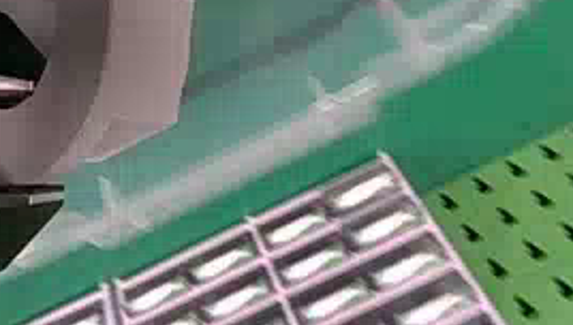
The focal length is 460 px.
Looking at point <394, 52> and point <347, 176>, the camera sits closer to point <394, 52>.
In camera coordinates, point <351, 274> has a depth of 0.451 m.
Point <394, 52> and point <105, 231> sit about 0.138 m from each other.
